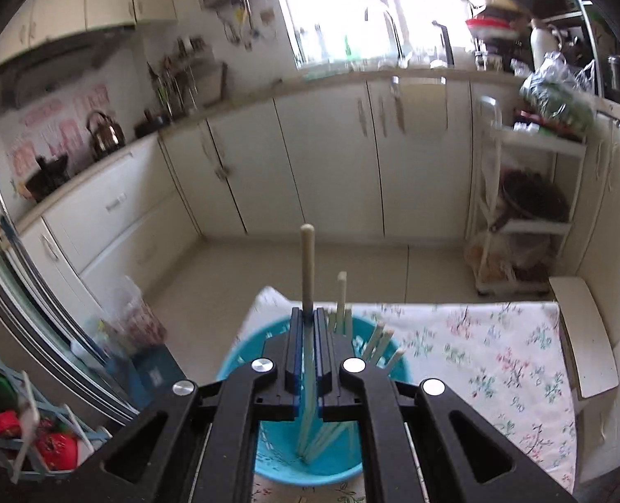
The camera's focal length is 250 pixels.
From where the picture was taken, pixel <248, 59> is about 121.7 centimeters away.
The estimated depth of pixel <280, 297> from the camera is 44.0 centimeters.
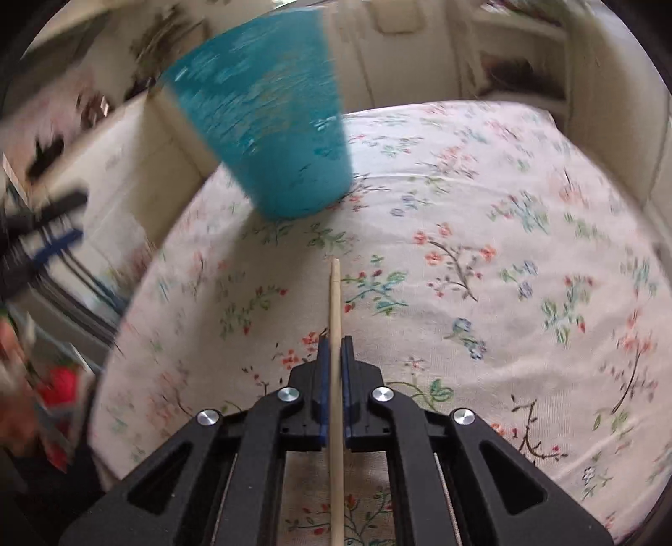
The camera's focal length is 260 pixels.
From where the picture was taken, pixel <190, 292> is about 19.9 centimeters away.
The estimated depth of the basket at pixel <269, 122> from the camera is 13.9 centimeters.
